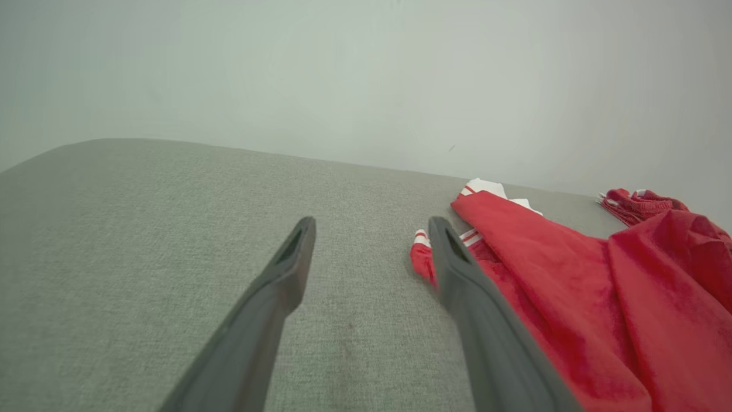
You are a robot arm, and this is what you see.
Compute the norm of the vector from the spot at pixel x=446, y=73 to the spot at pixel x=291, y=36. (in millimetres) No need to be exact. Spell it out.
two hundred seventy-two millimetres
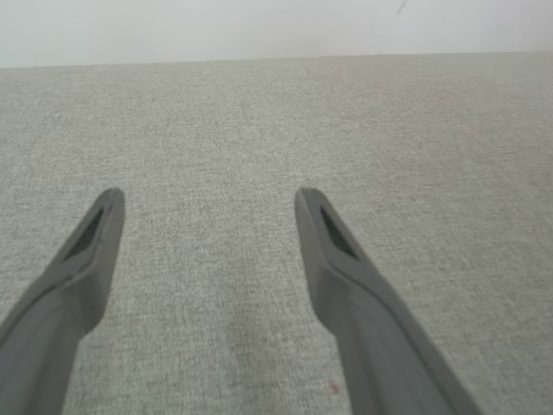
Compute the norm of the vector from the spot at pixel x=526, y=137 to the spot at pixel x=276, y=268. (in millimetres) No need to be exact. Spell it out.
one hundred seventy-two millimetres
